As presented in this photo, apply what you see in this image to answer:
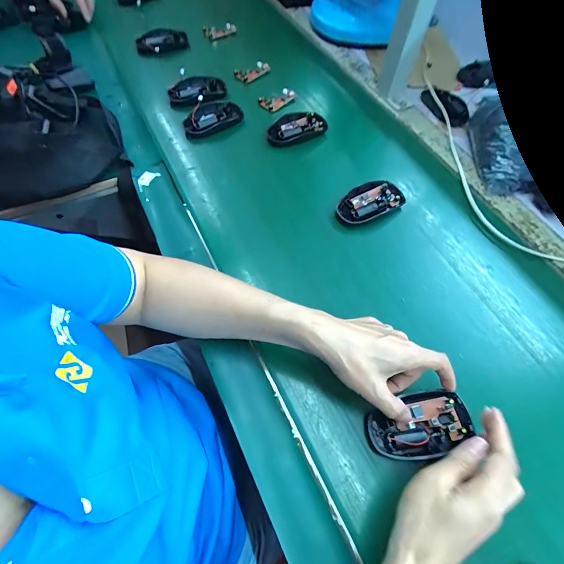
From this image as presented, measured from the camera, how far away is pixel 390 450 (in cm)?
32.5

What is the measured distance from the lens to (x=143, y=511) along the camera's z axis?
21.3 centimetres

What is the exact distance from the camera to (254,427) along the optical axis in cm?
33.8

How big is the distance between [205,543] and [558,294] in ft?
1.664

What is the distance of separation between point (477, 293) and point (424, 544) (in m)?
0.293

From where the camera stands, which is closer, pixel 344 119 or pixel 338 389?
pixel 338 389

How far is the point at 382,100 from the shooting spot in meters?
0.616

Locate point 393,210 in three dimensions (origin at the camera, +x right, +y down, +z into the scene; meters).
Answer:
(0.161, -0.103, 0.478)

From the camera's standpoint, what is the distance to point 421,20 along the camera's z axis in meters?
0.509

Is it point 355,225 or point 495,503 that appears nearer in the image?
point 495,503

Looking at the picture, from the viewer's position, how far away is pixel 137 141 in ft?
1.800

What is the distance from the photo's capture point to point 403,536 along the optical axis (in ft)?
0.823

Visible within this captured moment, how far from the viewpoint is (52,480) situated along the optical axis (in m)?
0.165

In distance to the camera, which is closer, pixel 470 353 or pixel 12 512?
pixel 12 512

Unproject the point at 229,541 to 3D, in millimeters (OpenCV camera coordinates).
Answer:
(-61, 303, 387)

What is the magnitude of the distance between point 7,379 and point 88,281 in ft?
0.436

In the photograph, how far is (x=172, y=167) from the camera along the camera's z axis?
1.699 feet

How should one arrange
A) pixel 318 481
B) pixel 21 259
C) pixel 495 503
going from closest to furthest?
pixel 21 259
pixel 495 503
pixel 318 481

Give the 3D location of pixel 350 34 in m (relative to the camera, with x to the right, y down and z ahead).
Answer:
(0.159, -0.576, 0.772)

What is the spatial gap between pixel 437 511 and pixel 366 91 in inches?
26.14

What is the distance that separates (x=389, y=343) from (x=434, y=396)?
0.098m

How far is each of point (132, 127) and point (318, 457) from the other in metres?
0.575

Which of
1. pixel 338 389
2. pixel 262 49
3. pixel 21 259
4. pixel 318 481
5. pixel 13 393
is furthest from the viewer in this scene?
pixel 262 49
